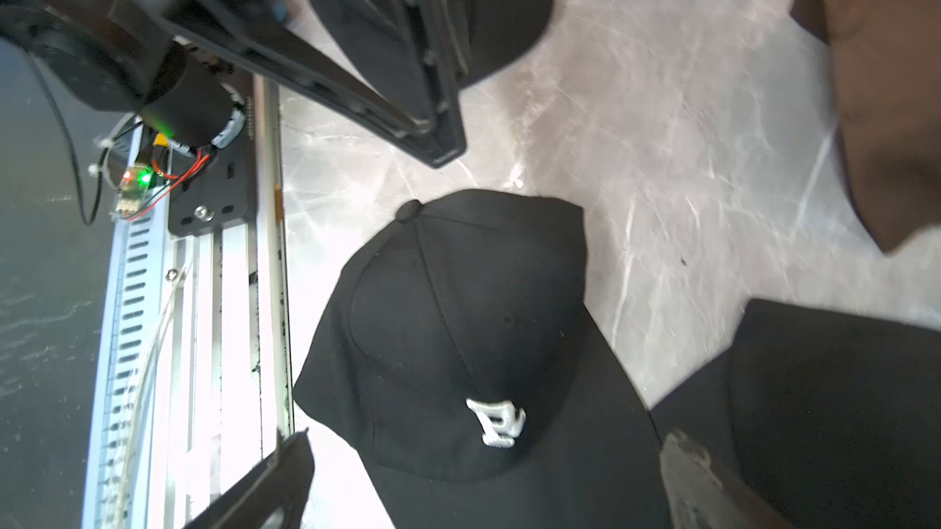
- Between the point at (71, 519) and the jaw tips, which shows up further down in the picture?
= the point at (71, 519)
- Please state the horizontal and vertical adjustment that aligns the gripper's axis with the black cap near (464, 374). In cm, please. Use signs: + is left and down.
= (1.2, 3.4)
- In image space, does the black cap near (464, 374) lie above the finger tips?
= yes
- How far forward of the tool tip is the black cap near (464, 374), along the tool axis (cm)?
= 6.1
